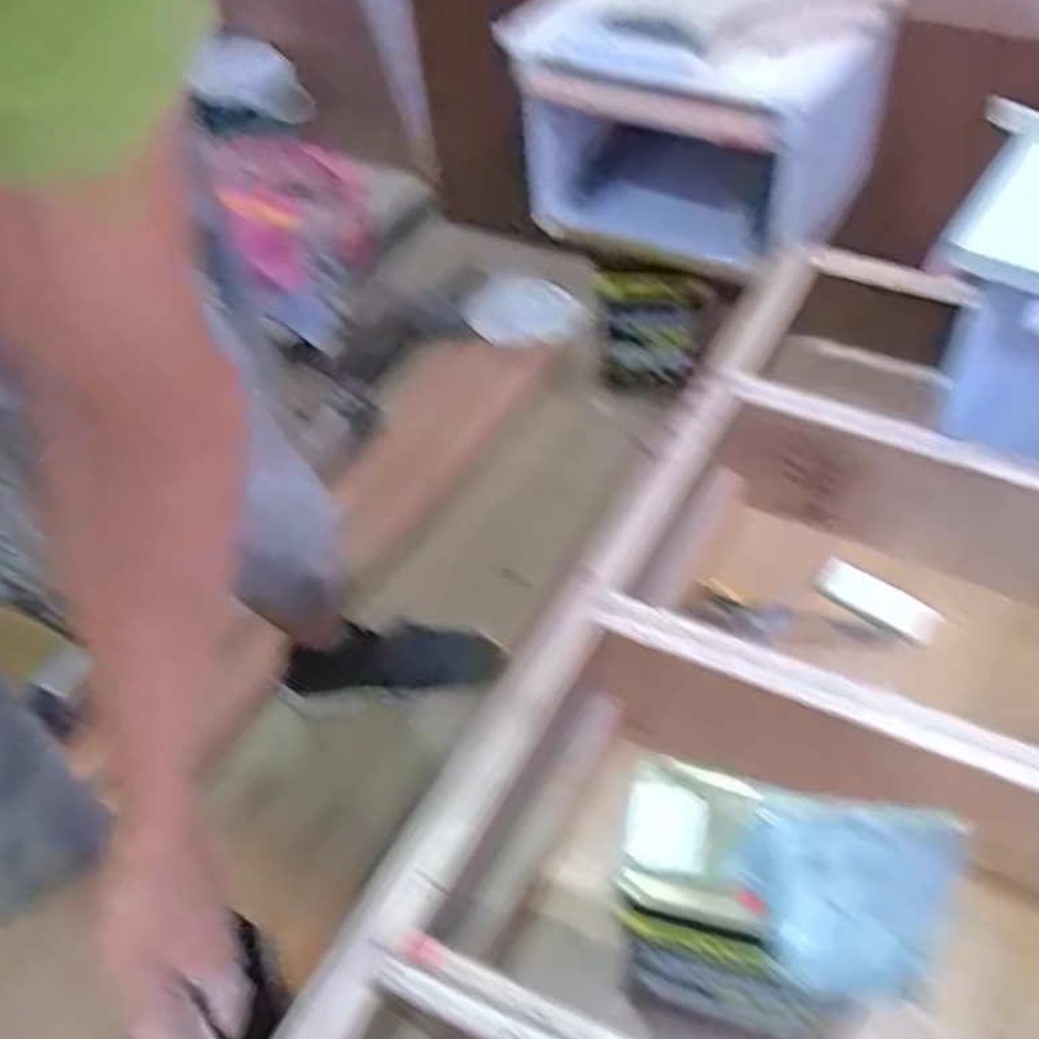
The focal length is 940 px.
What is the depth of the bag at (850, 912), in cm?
50.8
